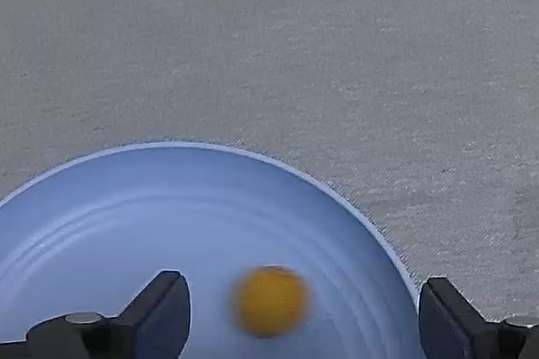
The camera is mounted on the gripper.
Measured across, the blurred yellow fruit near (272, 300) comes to 28 mm.
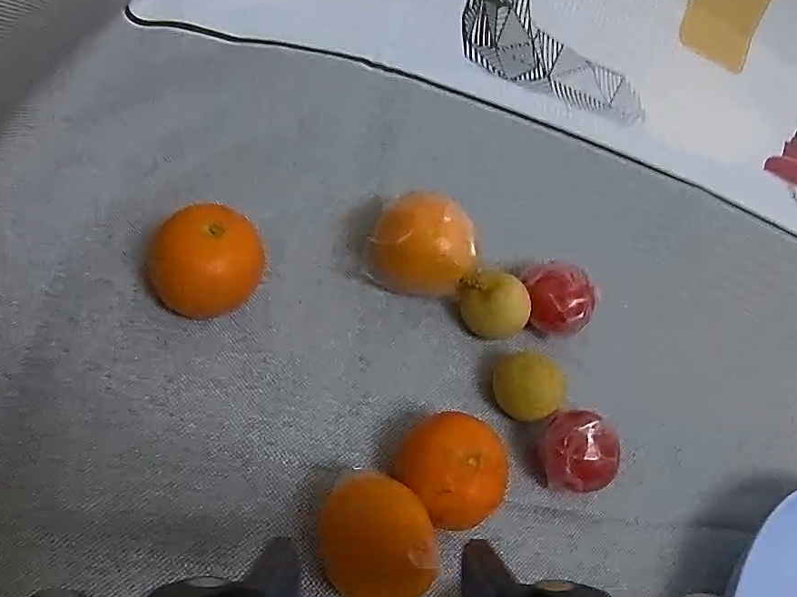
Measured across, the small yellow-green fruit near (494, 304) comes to 30 mm.
